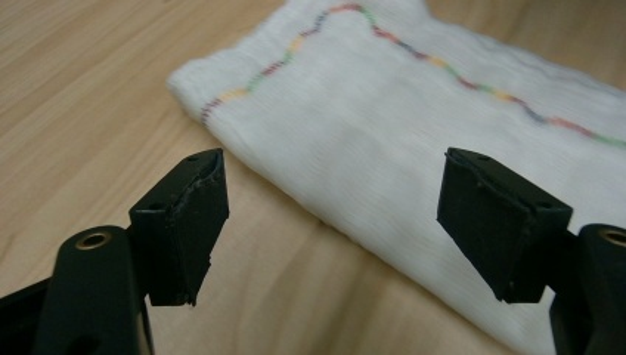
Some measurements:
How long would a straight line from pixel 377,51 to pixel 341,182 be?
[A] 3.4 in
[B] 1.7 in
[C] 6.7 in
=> [A] 3.4 in
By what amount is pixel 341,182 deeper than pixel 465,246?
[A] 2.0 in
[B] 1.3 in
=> [A] 2.0 in
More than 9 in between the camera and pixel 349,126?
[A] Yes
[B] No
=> [B] No
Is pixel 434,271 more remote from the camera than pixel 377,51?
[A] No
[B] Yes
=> [A] No
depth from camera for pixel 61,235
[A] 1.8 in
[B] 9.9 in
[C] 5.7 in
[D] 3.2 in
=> [C] 5.7 in
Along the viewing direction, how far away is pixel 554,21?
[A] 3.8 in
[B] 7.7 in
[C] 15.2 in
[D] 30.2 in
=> [B] 7.7 in
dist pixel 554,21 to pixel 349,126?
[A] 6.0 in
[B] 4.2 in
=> [A] 6.0 in
